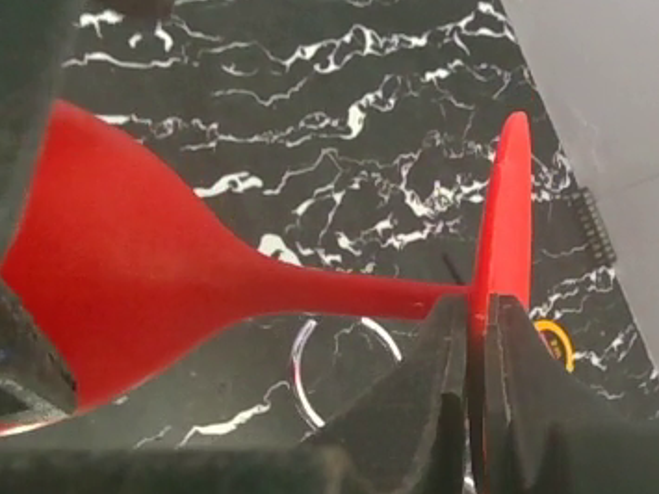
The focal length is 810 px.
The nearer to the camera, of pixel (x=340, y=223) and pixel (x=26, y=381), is pixel (x=26, y=381).
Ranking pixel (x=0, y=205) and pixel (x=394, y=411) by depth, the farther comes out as pixel (x=394, y=411).
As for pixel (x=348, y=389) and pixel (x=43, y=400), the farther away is pixel (x=348, y=389).
